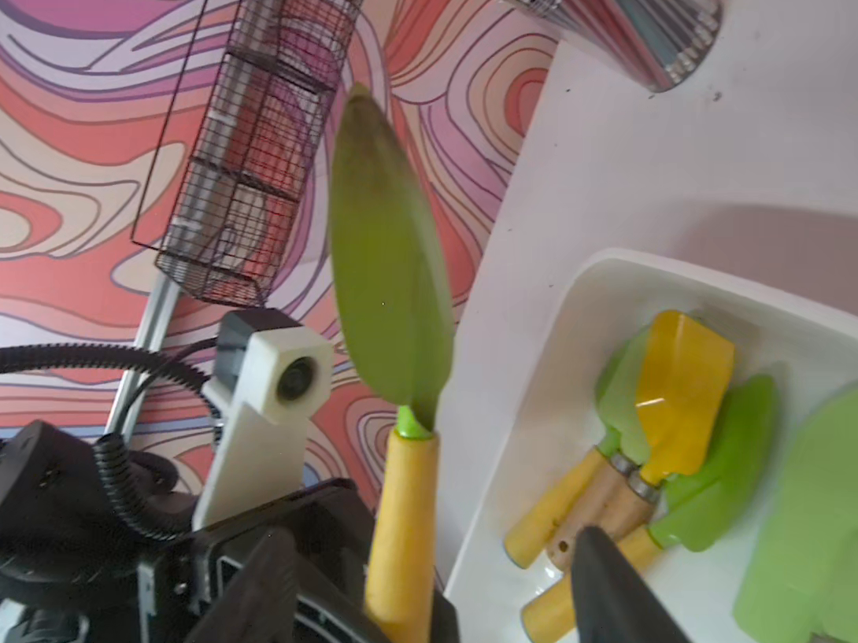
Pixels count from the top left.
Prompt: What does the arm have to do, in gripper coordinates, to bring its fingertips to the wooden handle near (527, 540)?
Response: right: 0.069m, down: 0.259m, forward: 0.199m

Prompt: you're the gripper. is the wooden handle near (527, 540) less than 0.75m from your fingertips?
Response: yes

